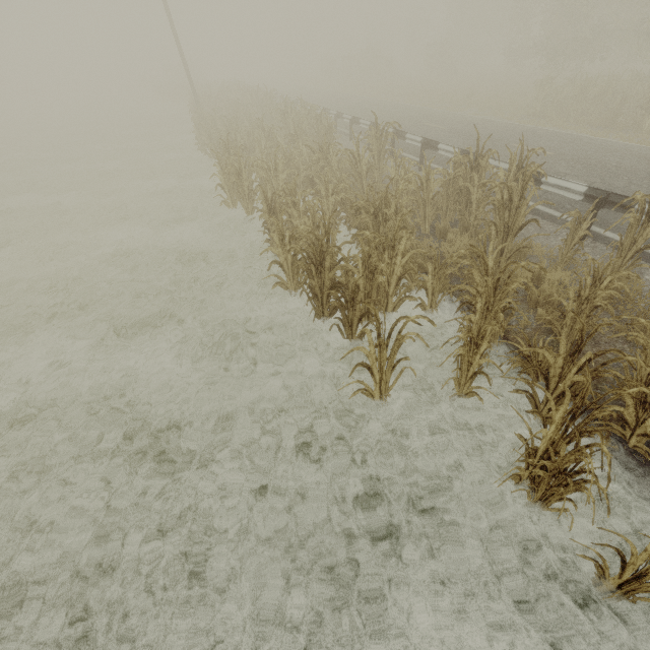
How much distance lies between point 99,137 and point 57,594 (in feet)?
97.8

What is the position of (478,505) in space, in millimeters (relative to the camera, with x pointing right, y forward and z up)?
(1709, 3609, -2002)

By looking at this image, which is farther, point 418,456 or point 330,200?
point 330,200

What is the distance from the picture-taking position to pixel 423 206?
722 cm

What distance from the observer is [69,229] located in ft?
35.9

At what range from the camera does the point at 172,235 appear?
9891mm

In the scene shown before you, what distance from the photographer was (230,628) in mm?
3012

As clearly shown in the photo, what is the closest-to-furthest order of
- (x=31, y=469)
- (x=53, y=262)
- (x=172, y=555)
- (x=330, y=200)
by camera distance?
(x=172, y=555), (x=31, y=469), (x=330, y=200), (x=53, y=262)

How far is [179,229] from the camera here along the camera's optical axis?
10211 millimetres

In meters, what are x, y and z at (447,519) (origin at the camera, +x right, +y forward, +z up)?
(1.33, 3.53, -2.11)

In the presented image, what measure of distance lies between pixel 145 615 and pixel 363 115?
2300cm

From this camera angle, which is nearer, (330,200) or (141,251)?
(330,200)

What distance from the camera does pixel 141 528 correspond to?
3719mm

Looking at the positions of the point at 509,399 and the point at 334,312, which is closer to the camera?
the point at 509,399

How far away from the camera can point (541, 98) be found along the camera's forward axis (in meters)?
16.8

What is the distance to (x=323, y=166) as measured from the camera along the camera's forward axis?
10.0 m

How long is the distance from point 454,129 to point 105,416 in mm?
17041

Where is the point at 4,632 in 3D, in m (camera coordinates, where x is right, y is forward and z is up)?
(-3.08, 3.12, -2.95)

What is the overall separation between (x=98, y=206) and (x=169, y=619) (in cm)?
1390

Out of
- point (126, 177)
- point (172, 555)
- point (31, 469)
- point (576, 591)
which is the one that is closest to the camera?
point (576, 591)
